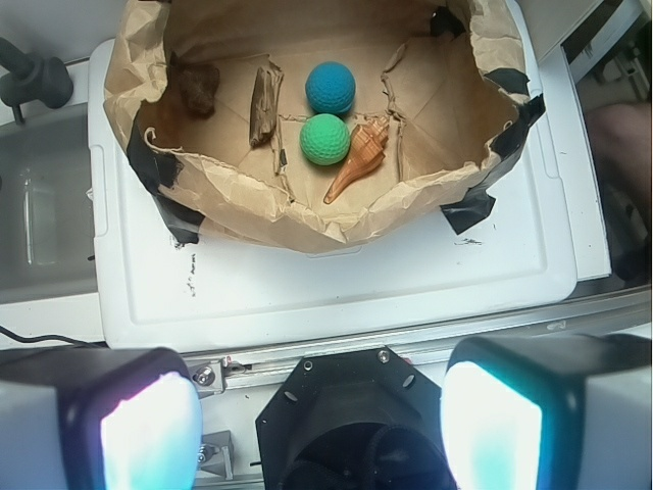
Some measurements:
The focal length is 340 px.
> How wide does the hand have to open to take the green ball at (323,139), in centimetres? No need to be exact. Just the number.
4
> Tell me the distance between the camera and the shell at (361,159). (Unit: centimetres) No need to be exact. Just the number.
27
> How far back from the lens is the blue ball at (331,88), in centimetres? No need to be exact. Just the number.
26
